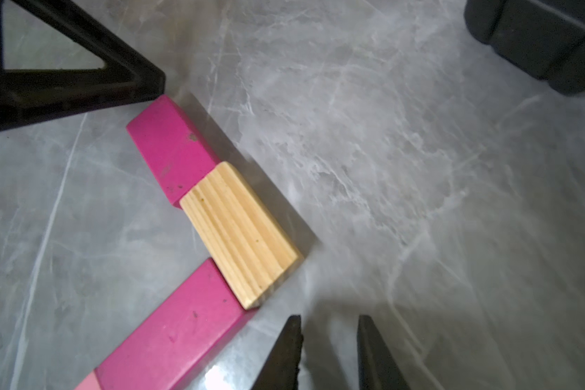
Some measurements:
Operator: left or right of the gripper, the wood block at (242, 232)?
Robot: left
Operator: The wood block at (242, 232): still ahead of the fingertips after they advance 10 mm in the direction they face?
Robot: yep
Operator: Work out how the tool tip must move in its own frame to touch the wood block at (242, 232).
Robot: left by 38 mm, up by 27 mm, forward by 23 mm
